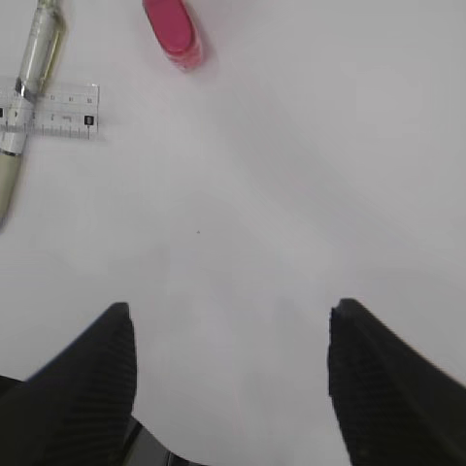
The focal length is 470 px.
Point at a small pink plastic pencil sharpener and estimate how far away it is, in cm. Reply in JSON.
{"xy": [177, 33], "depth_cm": 22.9}
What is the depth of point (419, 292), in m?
0.284
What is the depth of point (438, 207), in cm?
27.6
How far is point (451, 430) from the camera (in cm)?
6.7
